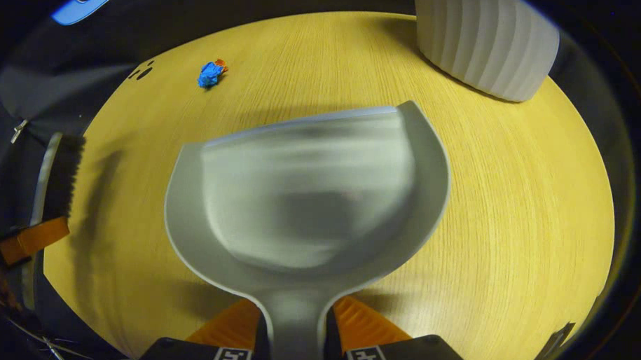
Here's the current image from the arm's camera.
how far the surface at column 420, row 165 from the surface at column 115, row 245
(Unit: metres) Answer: About 0.306 metres.
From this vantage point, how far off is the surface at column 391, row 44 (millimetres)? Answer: About 252 millimetres.
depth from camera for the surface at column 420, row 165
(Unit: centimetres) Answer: It's 14.8 centimetres away.
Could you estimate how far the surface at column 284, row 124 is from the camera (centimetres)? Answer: 17.7 centimetres, roughly.
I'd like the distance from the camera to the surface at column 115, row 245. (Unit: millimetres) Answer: 156 millimetres from the camera.
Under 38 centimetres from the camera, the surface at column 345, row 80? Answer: yes
